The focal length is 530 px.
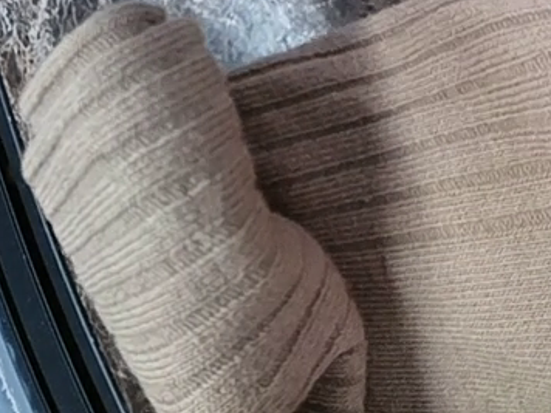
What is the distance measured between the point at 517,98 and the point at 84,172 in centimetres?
5.8

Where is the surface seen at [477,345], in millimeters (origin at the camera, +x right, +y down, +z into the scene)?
(31, 21, 74)

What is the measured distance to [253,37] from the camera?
3.72 inches

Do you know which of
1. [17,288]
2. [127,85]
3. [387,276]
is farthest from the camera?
[17,288]

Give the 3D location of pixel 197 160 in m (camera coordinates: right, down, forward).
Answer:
(-0.009, -0.005, 0.062)

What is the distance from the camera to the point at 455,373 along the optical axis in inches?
3.02

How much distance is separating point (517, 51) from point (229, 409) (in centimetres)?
6.1

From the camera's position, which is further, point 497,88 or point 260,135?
point 260,135

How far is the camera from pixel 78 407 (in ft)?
0.490

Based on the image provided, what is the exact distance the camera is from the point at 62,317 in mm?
147

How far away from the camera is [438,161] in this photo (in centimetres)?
7.4

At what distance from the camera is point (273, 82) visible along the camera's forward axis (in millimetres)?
88

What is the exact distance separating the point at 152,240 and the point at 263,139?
3.5cm

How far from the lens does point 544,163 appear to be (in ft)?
0.218

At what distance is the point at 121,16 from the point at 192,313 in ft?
0.125

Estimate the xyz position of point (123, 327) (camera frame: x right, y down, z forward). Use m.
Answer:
(-0.020, 0.016, 0.067)

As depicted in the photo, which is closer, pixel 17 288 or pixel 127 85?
pixel 127 85

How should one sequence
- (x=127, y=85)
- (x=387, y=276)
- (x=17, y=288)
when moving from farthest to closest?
(x=17, y=288) > (x=387, y=276) > (x=127, y=85)

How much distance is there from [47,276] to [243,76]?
9.6cm

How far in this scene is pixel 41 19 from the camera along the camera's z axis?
13.3 cm

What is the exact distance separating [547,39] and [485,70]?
1.0 cm

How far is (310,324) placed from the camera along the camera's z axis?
0.070 m
